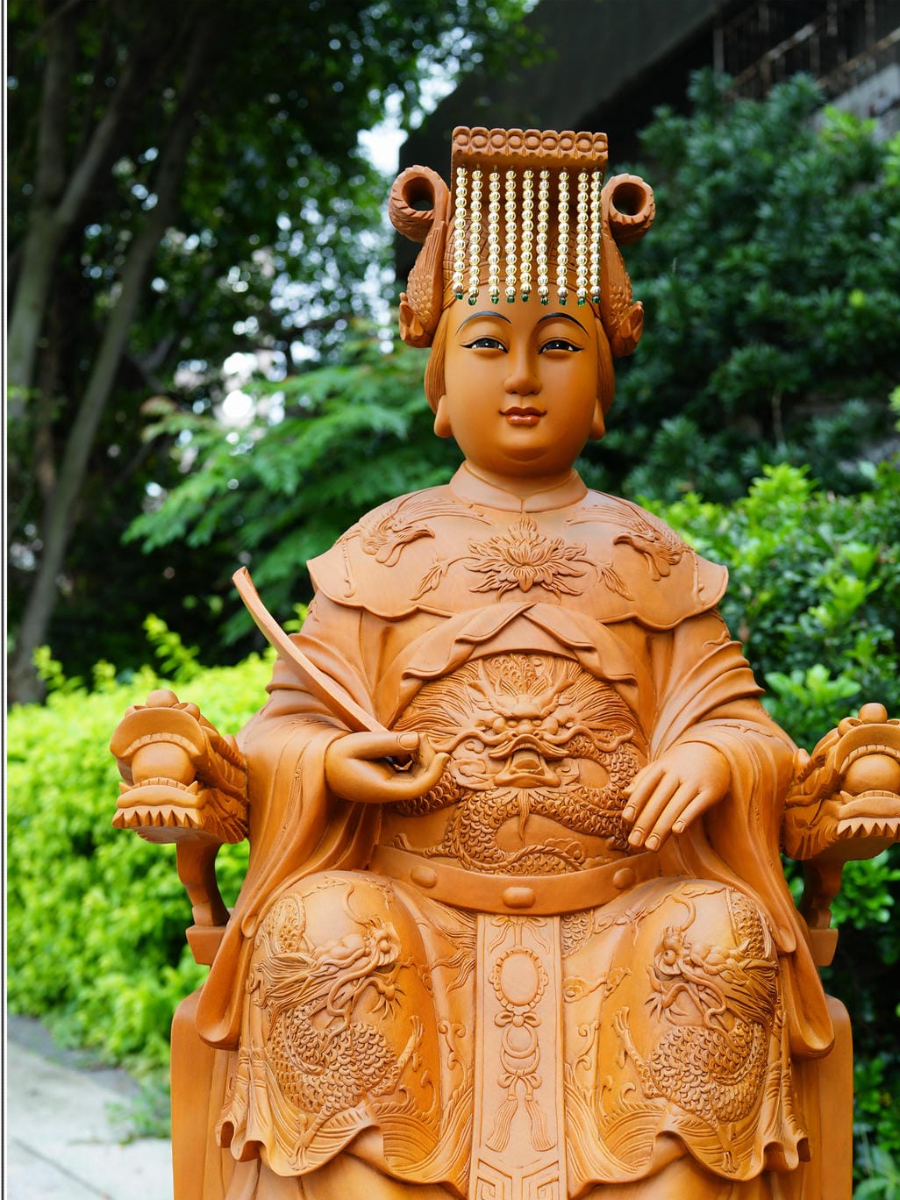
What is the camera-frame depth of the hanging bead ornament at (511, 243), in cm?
103.8
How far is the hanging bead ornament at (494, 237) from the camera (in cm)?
103.7
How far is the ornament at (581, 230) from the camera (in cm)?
104.0
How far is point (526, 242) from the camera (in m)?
1.034
